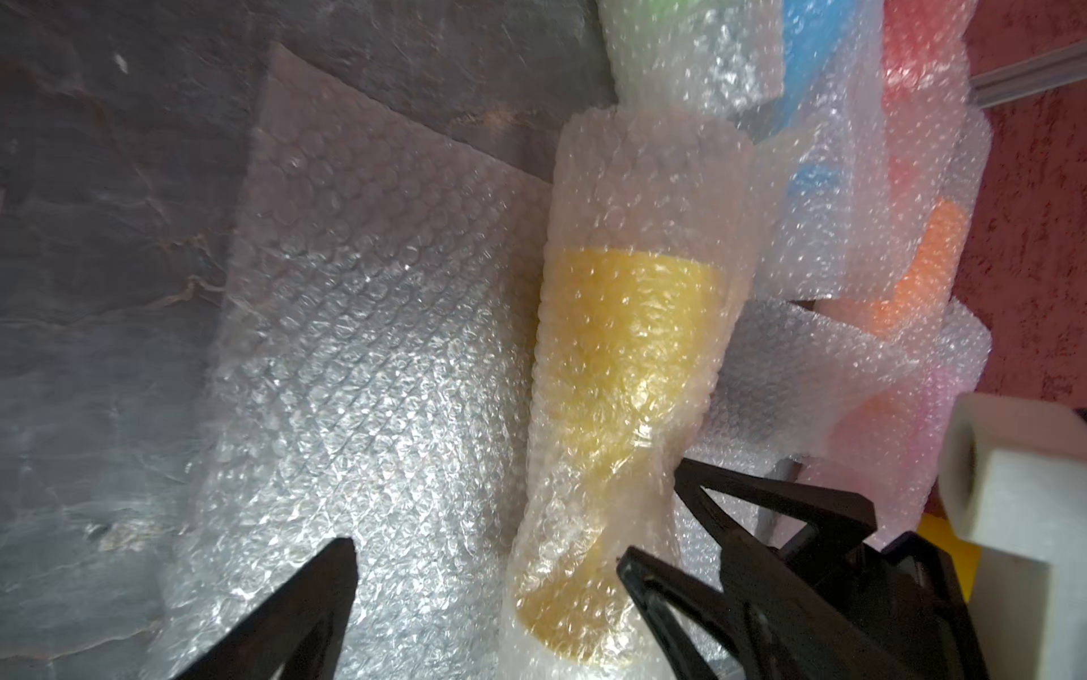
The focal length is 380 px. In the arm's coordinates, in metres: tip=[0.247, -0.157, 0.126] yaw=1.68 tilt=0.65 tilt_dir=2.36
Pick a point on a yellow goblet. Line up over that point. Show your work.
Yellow goblet: pixel (618, 353)
Going straight down, the gripper lands at: (424, 428)
Offset right in the picture: about 0.065 m
Offset up in the picture: about 0.038 m
Picture right, in the arm's axes = (cos(yaw), sin(yaw)) = (cos(1.68), sin(1.68)) = (-0.109, 0.994)
Picture up, in the arm's axes = (-sin(yaw), cos(yaw)) = (-0.994, -0.109)
Move = offset right * picture right + offset up * picture up = 0.065 * (-0.109, 0.994) + 0.038 * (-0.994, -0.109) = (-0.045, 0.060) m
Target = tip + move = (0.247, -0.157) + (-0.045, 0.060) = (0.202, -0.097) m
Distance to move = sqrt((-0.045)^2 + 0.060^2) = 0.075 m
Already lined up (within 0.02 m)? 0.075 >= 0.02, so no
